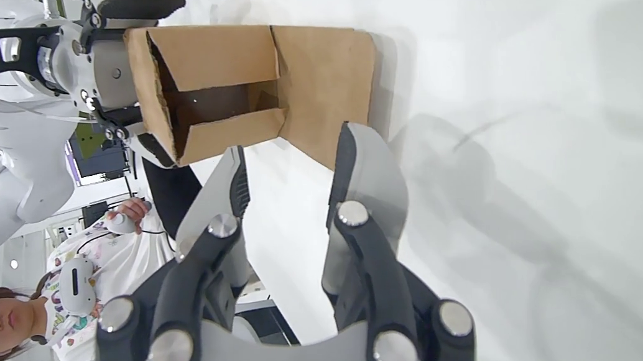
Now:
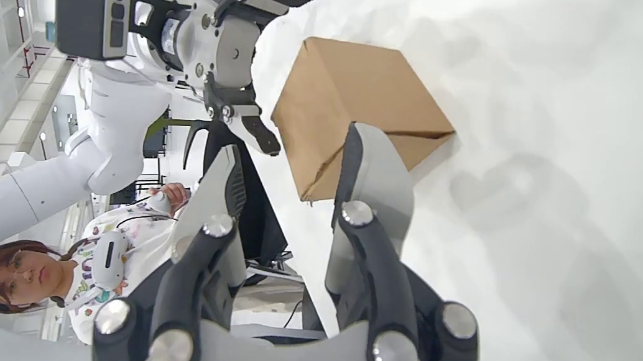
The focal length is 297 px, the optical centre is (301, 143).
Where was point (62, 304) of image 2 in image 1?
[44, 341]
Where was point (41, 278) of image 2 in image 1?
[12, 323]
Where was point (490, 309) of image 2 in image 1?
hidden
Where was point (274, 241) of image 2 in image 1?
hidden
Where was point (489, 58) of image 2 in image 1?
out of view
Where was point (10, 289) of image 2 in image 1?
out of view
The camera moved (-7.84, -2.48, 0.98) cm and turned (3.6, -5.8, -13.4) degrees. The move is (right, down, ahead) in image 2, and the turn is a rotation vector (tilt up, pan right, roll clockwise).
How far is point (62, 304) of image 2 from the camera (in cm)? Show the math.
In image 1: (44, 341)
Lens distortion: too large to triangulate
Depth by eye ≈ 76.1 cm
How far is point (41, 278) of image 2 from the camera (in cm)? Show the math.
In image 1: (12, 323)
Lens distortion: too large to triangulate
Depth by eye ≈ 71.7 cm
